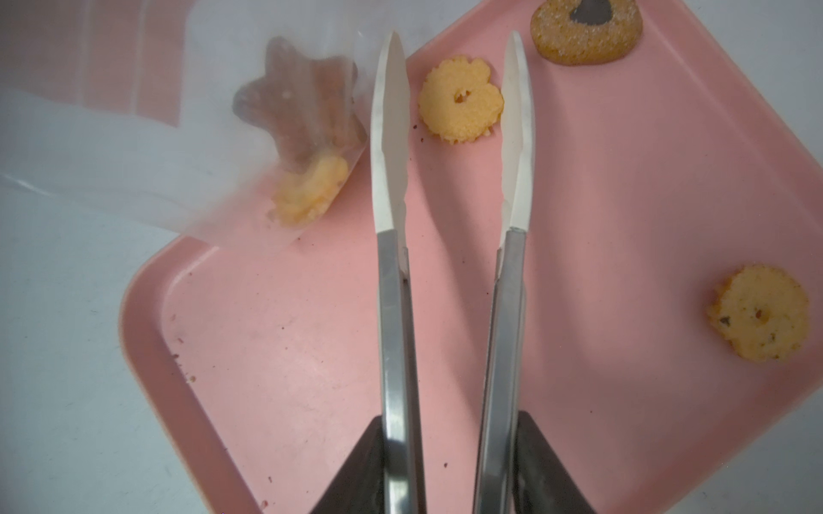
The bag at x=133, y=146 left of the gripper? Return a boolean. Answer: True
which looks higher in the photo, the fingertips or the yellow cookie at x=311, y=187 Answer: The yellow cookie at x=311, y=187
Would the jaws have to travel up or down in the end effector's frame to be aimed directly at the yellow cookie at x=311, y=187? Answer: up
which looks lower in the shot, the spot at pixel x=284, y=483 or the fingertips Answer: The spot at pixel x=284, y=483
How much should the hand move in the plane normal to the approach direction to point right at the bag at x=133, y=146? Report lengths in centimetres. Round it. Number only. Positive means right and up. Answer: -17, 7
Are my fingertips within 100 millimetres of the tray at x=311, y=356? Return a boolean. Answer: True
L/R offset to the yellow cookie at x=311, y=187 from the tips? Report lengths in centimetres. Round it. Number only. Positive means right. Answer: -6
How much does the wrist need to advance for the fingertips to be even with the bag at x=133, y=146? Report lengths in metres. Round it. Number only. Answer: 0.11
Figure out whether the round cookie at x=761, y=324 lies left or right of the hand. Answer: right
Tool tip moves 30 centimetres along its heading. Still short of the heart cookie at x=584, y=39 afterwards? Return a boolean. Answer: False
